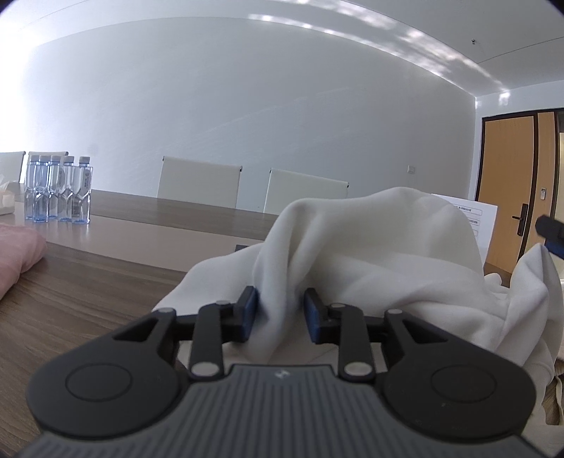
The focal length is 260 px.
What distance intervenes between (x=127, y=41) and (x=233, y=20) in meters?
1.192

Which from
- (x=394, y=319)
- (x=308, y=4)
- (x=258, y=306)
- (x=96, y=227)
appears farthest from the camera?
(x=308, y=4)

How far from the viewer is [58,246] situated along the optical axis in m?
0.348

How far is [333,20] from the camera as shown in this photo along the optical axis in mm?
2045

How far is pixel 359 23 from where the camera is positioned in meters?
2.006

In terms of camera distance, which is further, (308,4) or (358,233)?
(308,4)

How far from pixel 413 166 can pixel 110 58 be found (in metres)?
3.586

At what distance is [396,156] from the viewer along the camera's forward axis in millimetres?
2555

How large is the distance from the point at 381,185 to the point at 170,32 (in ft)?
9.170

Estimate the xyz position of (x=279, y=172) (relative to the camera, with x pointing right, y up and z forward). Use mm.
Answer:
(-7, 292, 1303)

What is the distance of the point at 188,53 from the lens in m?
2.108

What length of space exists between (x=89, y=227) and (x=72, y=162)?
0.521 feet

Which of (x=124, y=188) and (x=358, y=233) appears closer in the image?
(x=358, y=233)

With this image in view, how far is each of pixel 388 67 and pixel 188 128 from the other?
224.3 cm

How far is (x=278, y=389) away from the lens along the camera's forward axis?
53mm

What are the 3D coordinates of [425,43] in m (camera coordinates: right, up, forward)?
(1.560, 2.023, 1.981)

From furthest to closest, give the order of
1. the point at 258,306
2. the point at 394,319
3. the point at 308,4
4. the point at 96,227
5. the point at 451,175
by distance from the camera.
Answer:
the point at 451,175
the point at 308,4
the point at 96,227
the point at 258,306
the point at 394,319

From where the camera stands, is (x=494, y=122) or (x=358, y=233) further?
(x=494, y=122)

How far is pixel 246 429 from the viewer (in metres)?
0.041

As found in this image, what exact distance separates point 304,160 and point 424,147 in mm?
1432

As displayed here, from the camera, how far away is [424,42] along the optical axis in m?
1.978

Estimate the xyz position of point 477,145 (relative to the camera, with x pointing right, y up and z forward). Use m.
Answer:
(2.541, 1.100, 2.579)

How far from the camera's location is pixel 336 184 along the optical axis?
1310 millimetres
